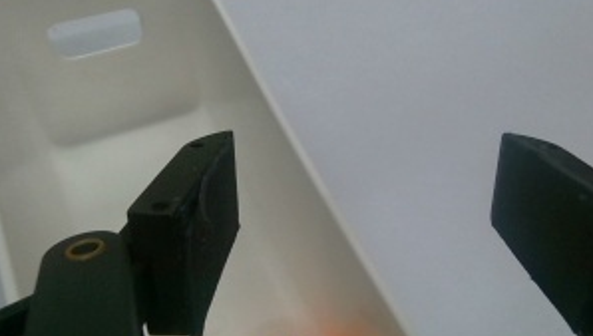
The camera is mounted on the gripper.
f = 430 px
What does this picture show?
A close view of an open black gripper above the edge of a pale bin and a plain light surface.
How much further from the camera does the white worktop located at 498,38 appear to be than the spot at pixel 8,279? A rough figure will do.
22 centimeters
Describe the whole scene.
Two dark gripper fingers reach in from the lower left and the right side of the view. Below them is a pale, empty-looking bin with a slot in its wall, next to a plain light grey-white surface. A faint orange glow or blur shows near the bottom edge.
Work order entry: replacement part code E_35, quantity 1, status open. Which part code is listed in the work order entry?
The part code listed is E_35.
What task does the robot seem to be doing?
Unclear; perhaps reaching over a bin
